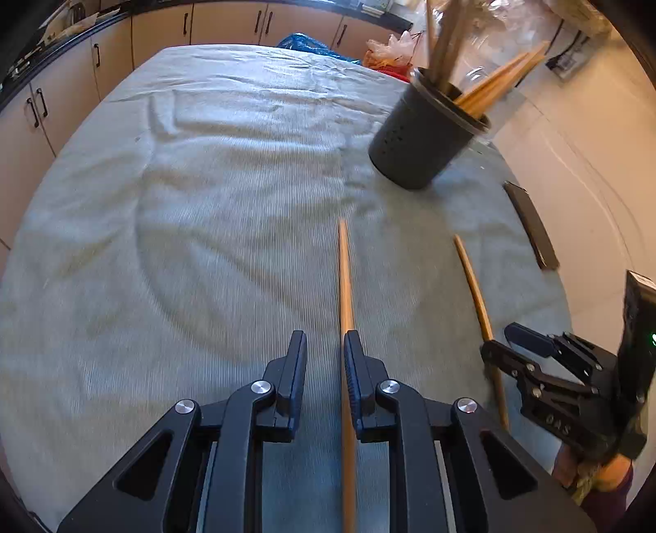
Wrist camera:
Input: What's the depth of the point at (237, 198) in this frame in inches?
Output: 6.5 in
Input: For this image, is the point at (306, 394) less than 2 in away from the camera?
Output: no
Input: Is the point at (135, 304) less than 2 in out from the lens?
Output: no
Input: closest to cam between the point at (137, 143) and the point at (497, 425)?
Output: the point at (497, 425)
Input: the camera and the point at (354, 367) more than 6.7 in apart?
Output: no
